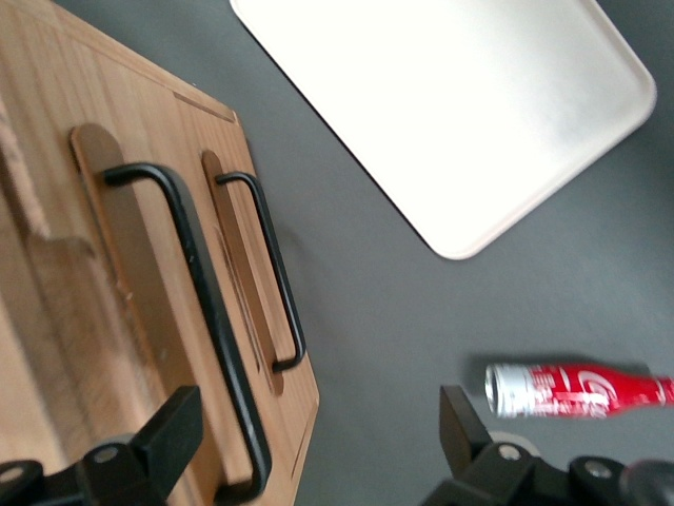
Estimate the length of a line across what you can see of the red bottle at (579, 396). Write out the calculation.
Actual size ~ 5.4 cm
Edge pixels: (579, 416), (580, 365)
Size in the image = sqrt((580 - 579)**2 + (416 - 365)**2) = 51 px
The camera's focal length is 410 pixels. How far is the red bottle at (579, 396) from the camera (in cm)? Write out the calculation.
Distance = focal length * actual size / size in the image = 410 * 5.4 / 51 = 43.4 cm
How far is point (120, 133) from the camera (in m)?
0.196
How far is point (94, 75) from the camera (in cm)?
18.8
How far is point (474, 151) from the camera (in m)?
0.423
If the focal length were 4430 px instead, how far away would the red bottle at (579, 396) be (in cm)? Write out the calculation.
Distance = focal length * actual size / size in the image = 4430 * 5.4 / 51 = 469.1 cm
